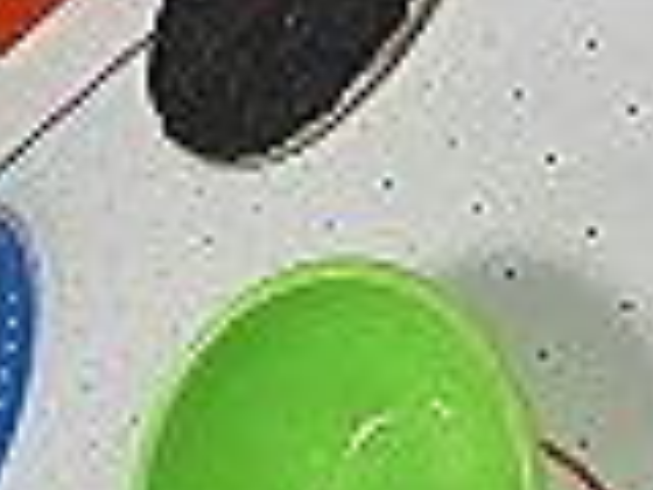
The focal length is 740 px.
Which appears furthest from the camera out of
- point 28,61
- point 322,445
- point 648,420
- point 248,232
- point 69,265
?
point 28,61

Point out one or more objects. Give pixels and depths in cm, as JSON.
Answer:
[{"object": "green bowl", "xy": [338, 469], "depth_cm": 20.8}]

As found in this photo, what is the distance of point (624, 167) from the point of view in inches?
7.43

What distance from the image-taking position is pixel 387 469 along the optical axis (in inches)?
7.82

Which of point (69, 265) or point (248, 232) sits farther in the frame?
point (69, 265)

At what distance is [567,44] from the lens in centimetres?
21.3

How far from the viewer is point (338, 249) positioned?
247mm

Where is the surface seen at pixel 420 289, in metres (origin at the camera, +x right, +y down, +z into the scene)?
(0.020, 0.010, 0.158)

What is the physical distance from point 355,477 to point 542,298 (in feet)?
0.237

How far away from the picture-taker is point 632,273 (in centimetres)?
17.8

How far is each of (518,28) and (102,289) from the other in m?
0.202

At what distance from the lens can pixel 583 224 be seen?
191 millimetres

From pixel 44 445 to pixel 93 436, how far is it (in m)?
0.031

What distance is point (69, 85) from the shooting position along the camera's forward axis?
1.327 ft

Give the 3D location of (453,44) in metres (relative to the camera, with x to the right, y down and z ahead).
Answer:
(0.042, -0.066, 0.243)

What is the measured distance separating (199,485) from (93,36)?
279 mm

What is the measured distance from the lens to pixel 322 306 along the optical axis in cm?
18.6
